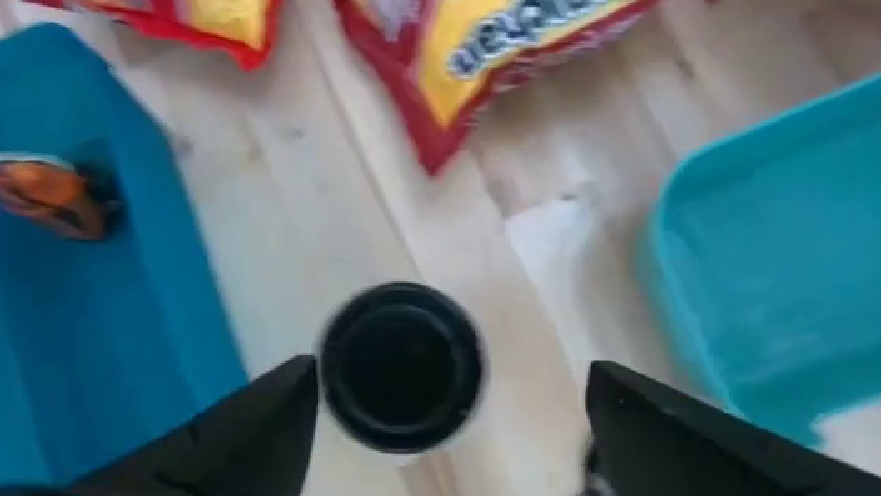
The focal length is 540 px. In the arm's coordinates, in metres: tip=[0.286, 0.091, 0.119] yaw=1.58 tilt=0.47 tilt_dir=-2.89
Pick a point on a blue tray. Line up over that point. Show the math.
Blue tray: pixel (788, 258)
Going straight down, the gripper lands at: (460, 372)
Offset right in the picture ~ 0.135 m
Offset up in the picture ~ 0.043 m
Picture right, in the arm's axes = (cos(yaw), sin(yaw)) = (cos(1.58), sin(1.58)) = (-0.009, 1.000)
Picture up, in the arm's axes = (-sin(yaw), cos(yaw)) = (-1.000, -0.009)
Move = offset right * picture right + offset up * picture up = 0.135 * (-0.009, 1.000) + 0.043 * (-1.000, -0.009) = (-0.044, 0.135) m
Target = tip + move = (0.286, 0.091) + (-0.044, 0.135) = (0.242, 0.226) m
Length of the move = sqrt((-0.044)**2 + 0.135**2) = 0.142 m
Lined up already (within 0.02 m)? 0.142 >= 0.02, so no
